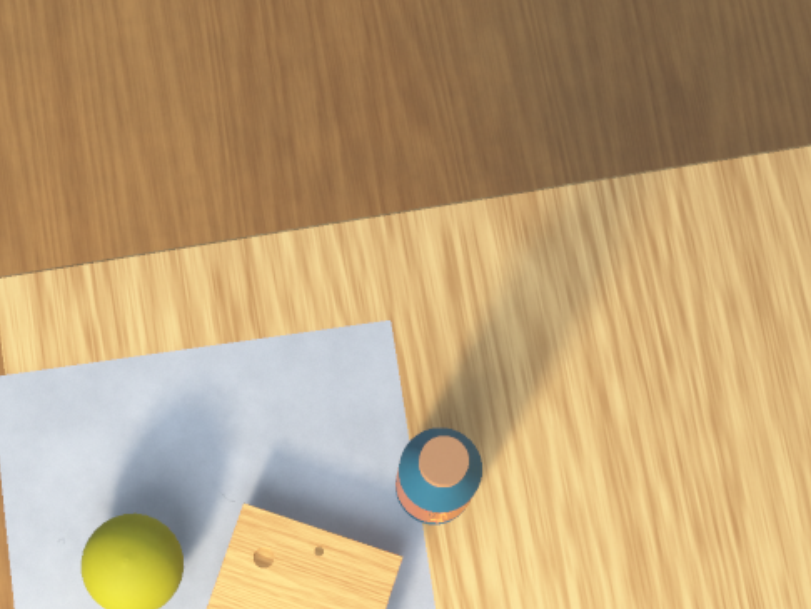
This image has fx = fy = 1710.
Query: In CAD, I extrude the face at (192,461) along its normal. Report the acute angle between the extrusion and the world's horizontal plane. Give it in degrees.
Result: 90
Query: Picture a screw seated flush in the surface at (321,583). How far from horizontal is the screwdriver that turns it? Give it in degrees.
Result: 90
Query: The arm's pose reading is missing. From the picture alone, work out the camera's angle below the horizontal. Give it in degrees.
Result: 77
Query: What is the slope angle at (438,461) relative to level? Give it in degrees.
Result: 0
